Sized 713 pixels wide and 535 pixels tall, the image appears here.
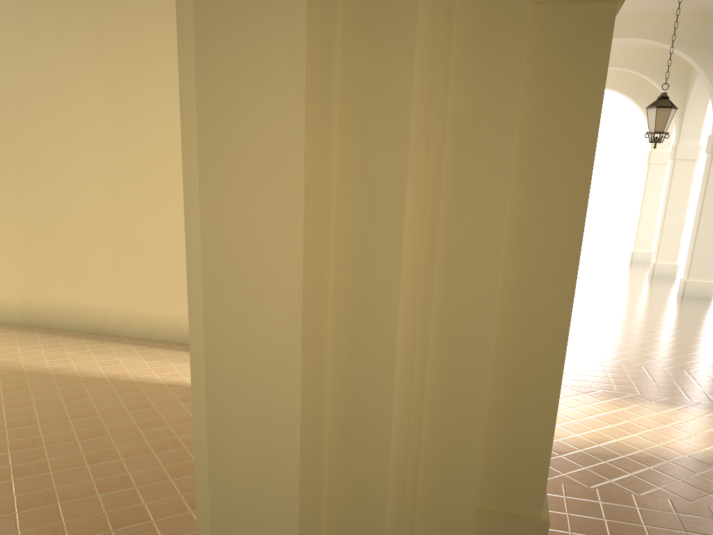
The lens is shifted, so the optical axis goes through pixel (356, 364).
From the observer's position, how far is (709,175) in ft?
49.7

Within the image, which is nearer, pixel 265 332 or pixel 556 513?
pixel 265 332

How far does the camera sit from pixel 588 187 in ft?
11.7

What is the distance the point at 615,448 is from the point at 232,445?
17.5ft

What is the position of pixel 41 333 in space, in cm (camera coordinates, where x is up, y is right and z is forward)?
(51, -510, 987)

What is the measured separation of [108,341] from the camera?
956 cm

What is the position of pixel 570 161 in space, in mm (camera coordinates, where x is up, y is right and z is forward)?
(1182, 1248, 3553)

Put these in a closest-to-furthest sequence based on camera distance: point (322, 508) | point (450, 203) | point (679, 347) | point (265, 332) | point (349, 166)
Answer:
1. point (265, 332)
2. point (349, 166)
3. point (322, 508)
4. point (450, 203)
5. point (679, 347)

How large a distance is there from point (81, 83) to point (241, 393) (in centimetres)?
878

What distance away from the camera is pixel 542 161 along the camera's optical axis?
3589 millimetres

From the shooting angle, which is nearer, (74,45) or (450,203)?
(450,203)

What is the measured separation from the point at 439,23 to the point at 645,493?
456cm

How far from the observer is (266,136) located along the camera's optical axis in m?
1.83

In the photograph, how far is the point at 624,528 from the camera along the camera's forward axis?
16.1 feet

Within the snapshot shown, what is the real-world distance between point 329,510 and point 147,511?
9.32 feet

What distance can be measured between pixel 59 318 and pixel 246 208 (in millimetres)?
9416

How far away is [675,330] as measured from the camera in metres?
12.0

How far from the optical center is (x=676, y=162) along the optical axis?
60.8 ft

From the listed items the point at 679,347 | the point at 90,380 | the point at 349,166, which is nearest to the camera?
the point at 349,166

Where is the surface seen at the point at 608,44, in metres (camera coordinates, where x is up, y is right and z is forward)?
(1.76, 1.39, 3.35)

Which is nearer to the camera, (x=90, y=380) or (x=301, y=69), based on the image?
(x=301, y=69)

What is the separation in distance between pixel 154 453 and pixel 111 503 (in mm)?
938

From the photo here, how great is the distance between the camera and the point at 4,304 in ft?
33.9
